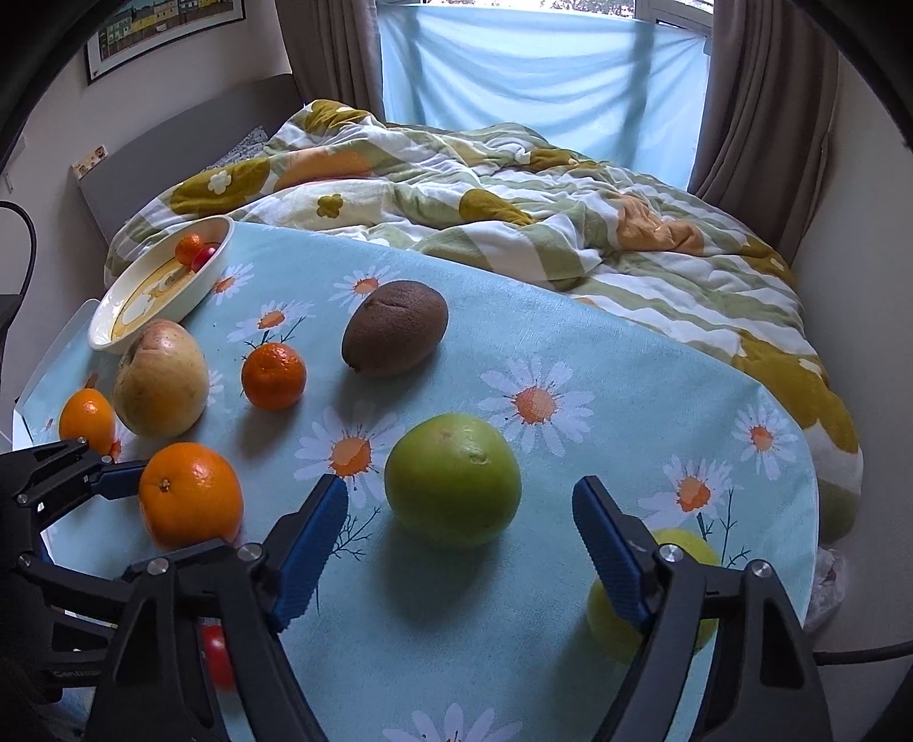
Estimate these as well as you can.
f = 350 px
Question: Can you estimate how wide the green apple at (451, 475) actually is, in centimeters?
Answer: 5.0 centimeters.

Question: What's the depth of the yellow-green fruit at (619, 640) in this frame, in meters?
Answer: 0.090 meters.

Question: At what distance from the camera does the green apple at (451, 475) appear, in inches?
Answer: 4.5 inches.

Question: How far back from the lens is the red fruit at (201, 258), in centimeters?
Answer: 24.9 centimeters.

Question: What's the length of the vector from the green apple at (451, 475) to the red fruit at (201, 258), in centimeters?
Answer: 31.5 centimeters.

